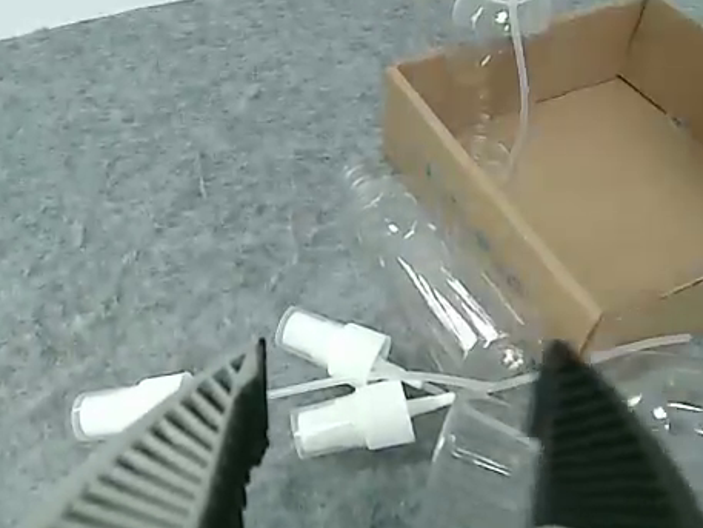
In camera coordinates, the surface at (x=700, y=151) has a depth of 35.2 centimetres.
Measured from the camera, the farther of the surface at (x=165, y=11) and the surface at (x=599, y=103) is the surface at (x=165, y=11).
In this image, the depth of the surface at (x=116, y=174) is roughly 35.8 centimetres.
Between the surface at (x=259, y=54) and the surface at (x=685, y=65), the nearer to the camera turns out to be the surface at (x=685, y=65).
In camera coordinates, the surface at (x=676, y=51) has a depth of 35.4 centimetres.
